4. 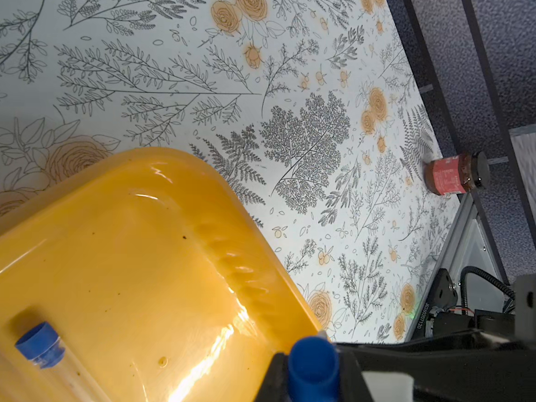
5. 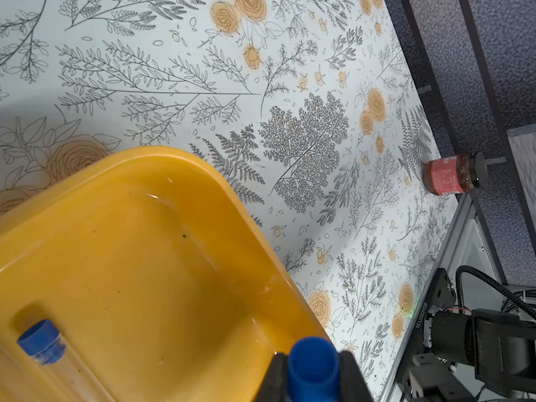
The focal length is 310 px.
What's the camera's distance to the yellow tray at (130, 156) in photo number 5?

about 17.0 centimeters

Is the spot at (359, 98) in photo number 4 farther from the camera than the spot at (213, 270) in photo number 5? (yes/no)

yes

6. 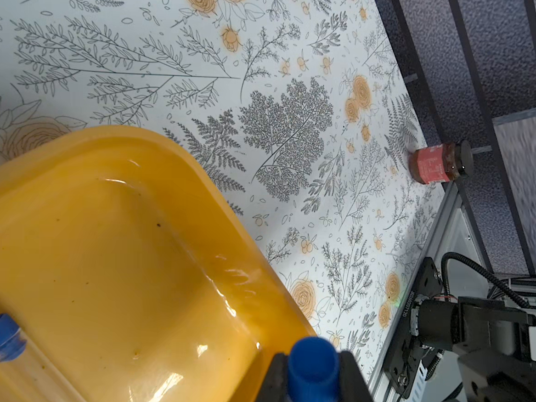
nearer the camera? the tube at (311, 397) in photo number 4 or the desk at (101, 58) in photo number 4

the tube

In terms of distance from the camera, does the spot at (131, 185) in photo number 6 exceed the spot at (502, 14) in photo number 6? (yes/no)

no

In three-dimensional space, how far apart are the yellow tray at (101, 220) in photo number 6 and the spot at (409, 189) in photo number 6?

about 43.1 centimeters

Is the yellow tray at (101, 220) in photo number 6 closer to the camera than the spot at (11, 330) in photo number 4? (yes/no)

no

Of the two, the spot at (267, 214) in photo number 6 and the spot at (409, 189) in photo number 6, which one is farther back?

the spot at (409, 189) in photo number 6

